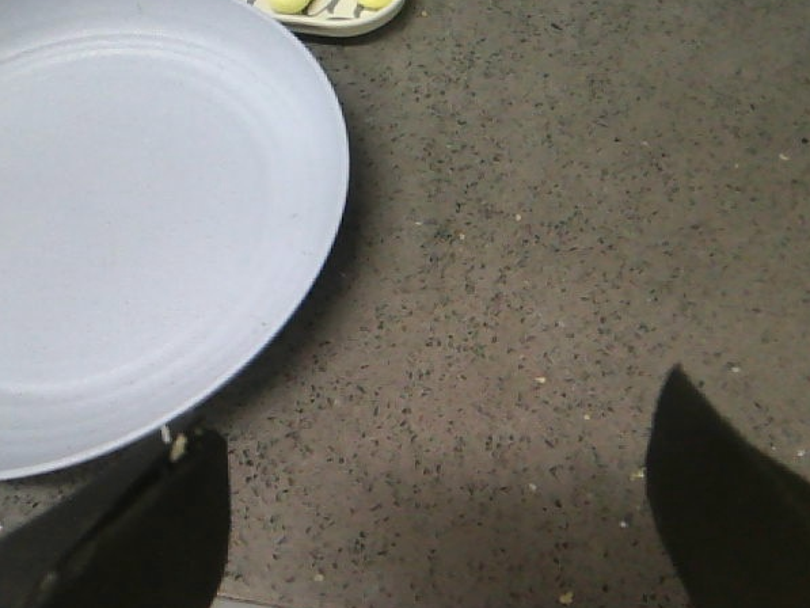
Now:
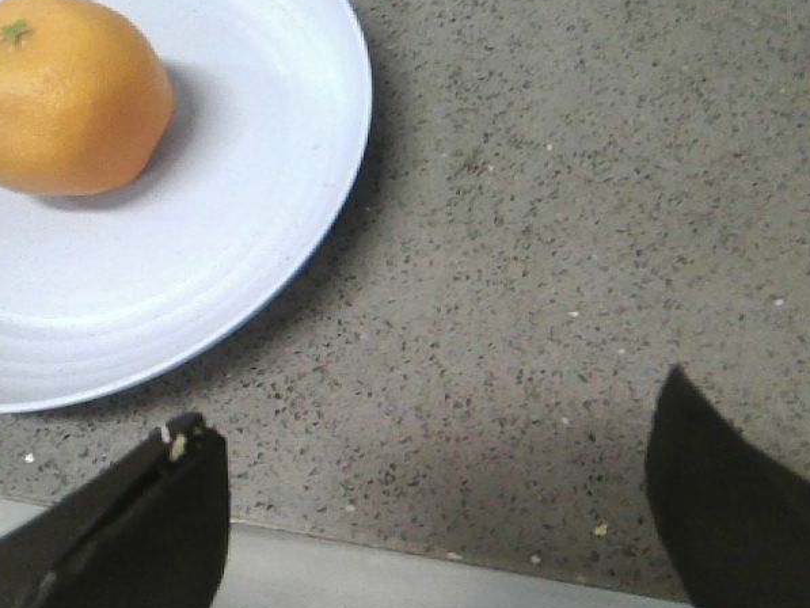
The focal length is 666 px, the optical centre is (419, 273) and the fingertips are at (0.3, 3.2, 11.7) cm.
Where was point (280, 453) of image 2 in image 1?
[250, 521]
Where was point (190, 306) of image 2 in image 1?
[166, 371]
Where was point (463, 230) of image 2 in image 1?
[435, 296]
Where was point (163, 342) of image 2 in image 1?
[138, 408]
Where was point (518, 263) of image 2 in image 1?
[488, 330]
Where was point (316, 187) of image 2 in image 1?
[294, 254]
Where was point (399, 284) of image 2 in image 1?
[372, 349]
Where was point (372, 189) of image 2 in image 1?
[348, 256]
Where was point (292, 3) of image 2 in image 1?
[274, 78]
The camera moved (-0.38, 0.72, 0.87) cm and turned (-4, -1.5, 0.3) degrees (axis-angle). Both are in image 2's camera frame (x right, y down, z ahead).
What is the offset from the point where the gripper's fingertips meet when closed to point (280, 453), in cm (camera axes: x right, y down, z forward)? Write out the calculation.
Match in image 1: (250, 521)
Lens distortion: small, but the point shifts too little to triangulate reliably
Estimated depth ≈ 22.3 cm
Right of the camera = (x - centre x) × depth / focal length = (280 - 419) × 22.3 / 666 = -4.7 cm
Down from the camera = (y - centre y) × depth / focal length = (453 - 273) × 22.3 / 666 = 6.0 cm
Offset = (right, down, depth) - fingertips = (-4.7, 6.0, 22.3) - (0.3, 3.2, 11.7) = (-5.0, 2.8, 10.6) cm
Would closing now pinch that exact spot? no
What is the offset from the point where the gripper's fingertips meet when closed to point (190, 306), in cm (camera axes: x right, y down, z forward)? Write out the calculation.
Match in image 1: (166, 371)
Lens distortion: small
With the camera's turn undone = (166, 371) rotated by (4, 1.5, -0.3) degrees = (188, 324)
Shift in y = 324 - 306 = 18 px
Pixels from centre = 324 - 273 = 51 px
Depth = (focal length × move down - pixels from centre × move ahead) / shift = (666 × 0.72 - 51 × 0.87) / 18 = (479.52 - 44.37) / 18 = 435.15 / 18 = 24.2 cm
Right of the camera = (x - centre x) × depth / focal length = (190 - 419) × 24.2 / 666 = -8.3 cm
Down from the camera = (y - centre y) × depth / focal length = (306 - 273) × 24.2 / 666 = 1.2 cm
Offset = (right, down, depth) - fingertips = (-8.3, 1.2, 24.2) - (0.3, 3.2, 11.7) = (-8.6, -2.0, 12.5) cm
Would closing now pinch that exact spot? no
